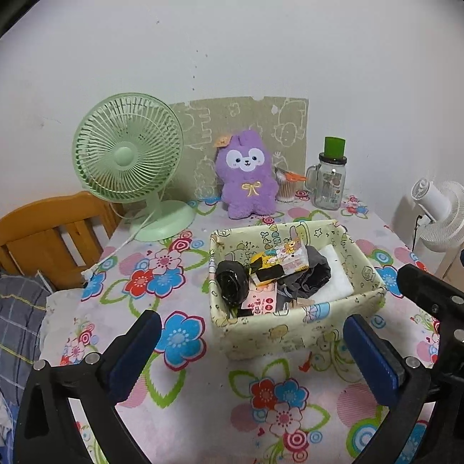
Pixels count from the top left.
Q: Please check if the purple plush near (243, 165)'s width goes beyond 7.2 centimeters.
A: Yes.
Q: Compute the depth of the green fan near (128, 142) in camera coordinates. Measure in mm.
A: 291 millimeters.
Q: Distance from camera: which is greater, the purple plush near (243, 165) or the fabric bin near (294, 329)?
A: The purple plush.
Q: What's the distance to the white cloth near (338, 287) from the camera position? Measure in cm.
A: 27.4 centimeters.
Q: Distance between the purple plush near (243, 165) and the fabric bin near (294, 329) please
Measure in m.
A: 0.393 meters.
